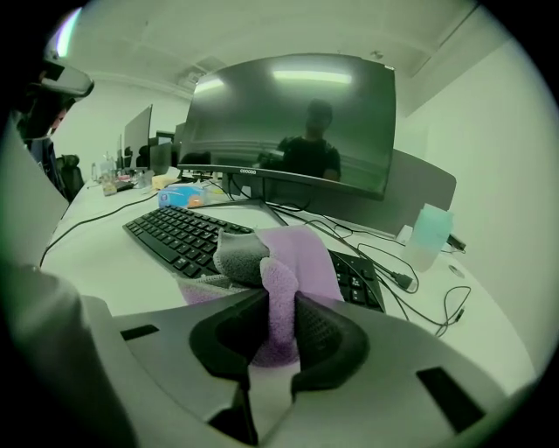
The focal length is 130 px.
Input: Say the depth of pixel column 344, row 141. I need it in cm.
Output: 23.6 cm.
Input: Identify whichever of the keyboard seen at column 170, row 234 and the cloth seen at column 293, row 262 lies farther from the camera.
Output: The keyboard.
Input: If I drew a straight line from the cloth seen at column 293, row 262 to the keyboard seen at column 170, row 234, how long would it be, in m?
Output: 0.199 m.
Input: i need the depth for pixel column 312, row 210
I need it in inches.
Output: 16.4 in.
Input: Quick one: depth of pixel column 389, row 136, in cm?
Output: 20.4 cm.
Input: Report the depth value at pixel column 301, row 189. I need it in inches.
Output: 16.1 in.
